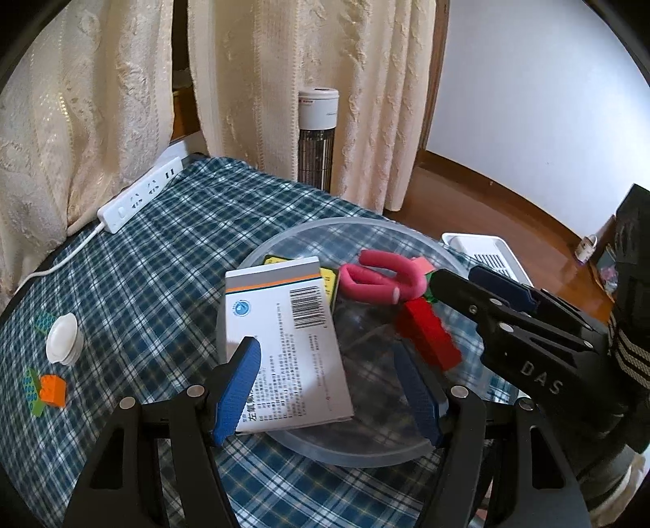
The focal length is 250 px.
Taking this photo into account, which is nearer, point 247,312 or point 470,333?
point 247,312

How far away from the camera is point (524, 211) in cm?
184.9

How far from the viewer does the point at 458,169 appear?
2.050 m

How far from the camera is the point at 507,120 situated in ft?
4.735

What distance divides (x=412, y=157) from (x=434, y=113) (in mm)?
1155

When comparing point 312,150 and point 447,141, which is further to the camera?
point 447,141

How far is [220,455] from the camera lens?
13.3 cm

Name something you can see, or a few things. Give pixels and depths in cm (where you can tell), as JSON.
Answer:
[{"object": "wide clear bowl", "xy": [365, 454]}, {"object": "tabletop", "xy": [170, 260], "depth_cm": 25.3}, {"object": "white cap", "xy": [61, 338]}, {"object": "white medicine box", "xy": [284, 345], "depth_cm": 13.1}]

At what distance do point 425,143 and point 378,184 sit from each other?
4.465ft

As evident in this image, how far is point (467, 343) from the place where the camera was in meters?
0.199

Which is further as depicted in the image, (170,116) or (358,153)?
(358,153)

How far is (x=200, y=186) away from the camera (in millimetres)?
365

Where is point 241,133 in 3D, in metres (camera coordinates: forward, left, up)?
(0.471, 0.188, 0.317)

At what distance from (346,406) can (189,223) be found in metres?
0.303

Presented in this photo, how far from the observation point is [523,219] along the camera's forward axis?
1763 millimetres

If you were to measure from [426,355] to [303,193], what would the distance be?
26.9 cm

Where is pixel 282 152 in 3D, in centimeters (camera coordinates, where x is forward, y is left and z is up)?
(49.8, 9.6, 27.1)

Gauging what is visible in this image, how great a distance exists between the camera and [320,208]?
1.047 ft
